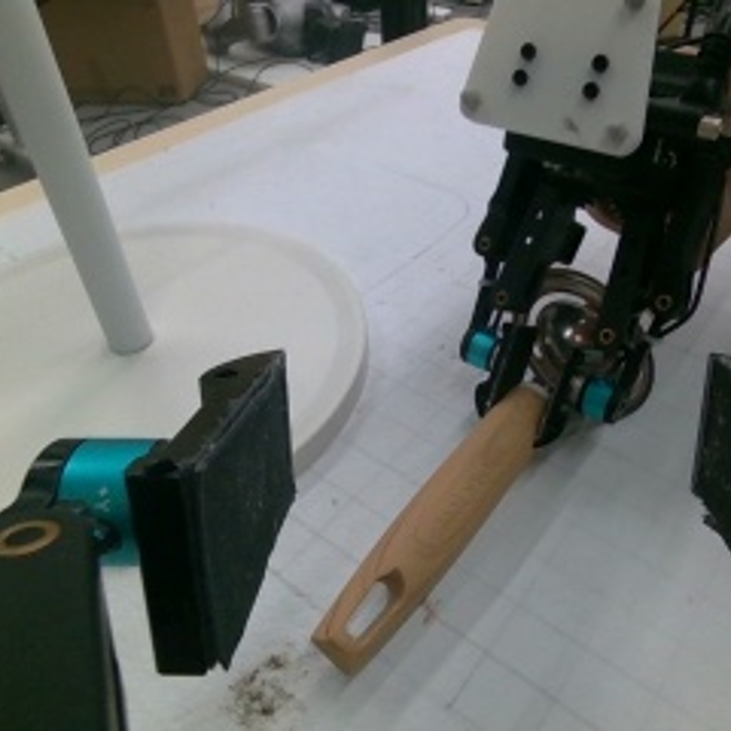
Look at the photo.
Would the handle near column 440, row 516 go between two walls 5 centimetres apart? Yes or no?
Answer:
yes
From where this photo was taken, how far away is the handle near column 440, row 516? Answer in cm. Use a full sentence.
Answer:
The camera is separated from the handle near column 440, row 516 by 20.8 centimetres.
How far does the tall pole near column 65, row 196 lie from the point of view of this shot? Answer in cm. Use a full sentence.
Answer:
Seen from the camera, the tall pole near column 65, row 196 lies at a depth of 23.7 centimetres.
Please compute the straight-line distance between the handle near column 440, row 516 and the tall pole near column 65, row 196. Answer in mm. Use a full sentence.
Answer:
The vector from the handle near column 440, row 516 to the tall pole near column 65, row 196 has a length of 175 millimetres.
